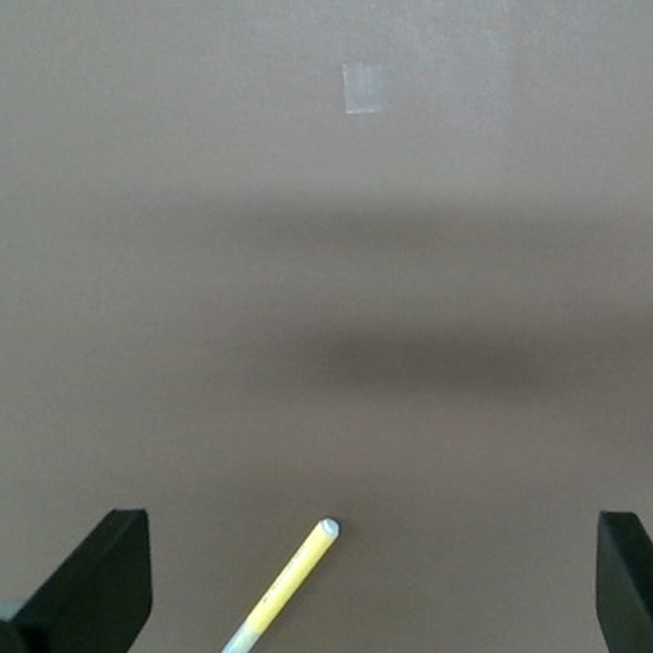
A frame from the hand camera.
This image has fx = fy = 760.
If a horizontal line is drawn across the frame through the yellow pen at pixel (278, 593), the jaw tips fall above it.
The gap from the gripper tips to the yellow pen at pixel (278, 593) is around 16.3 inches.
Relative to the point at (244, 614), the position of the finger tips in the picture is higher.
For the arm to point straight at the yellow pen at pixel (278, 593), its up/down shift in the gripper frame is 8.4 inches down.
